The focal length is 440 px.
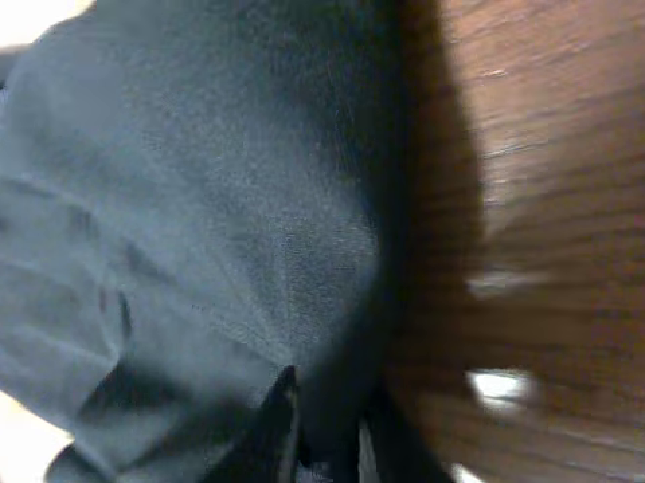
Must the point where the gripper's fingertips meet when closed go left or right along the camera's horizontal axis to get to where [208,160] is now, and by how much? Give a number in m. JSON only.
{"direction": "left", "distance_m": 0.027}

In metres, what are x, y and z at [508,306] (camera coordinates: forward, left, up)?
(0.071, -0.031, -0.011)

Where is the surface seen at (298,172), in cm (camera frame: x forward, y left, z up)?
(8.5, 0.5, 1.3)

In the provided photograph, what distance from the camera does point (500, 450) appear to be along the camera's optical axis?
0.078 meters

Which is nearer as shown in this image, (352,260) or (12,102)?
(352,260)

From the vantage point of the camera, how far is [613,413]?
0.064 m

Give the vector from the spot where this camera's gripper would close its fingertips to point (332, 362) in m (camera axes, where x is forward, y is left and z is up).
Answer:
(-0.006, -0.001, 0.010)

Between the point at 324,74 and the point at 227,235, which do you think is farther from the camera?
the point at 227,235

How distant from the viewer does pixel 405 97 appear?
75 mm

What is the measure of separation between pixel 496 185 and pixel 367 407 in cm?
4.3

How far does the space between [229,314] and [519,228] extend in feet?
0.252

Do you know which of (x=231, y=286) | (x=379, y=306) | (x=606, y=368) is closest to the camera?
(x=606, y=368)

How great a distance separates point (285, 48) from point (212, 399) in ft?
0.333

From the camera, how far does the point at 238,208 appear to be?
9.8 centimetres

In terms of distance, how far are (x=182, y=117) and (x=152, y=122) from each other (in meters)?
0.013

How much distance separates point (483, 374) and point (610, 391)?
0.064 feet

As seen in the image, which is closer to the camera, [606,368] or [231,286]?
[606,368]

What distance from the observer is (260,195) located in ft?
0.305

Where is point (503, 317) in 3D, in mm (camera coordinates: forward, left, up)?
(72, -30, -13)

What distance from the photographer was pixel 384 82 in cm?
7.4

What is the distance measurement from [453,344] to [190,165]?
0.072 metres

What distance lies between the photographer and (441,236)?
0.252 feet

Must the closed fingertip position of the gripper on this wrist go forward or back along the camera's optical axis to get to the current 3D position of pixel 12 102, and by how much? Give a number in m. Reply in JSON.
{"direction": "forward", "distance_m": 0.059}

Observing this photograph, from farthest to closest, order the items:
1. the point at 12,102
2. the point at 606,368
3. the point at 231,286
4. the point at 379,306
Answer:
1. the point at 12,102
2. the point at 231,286
3. the point at 379,306
4. the point at 606,368

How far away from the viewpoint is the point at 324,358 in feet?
0.293

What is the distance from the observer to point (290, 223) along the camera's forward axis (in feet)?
0.293

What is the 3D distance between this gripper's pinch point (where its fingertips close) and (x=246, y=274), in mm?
33
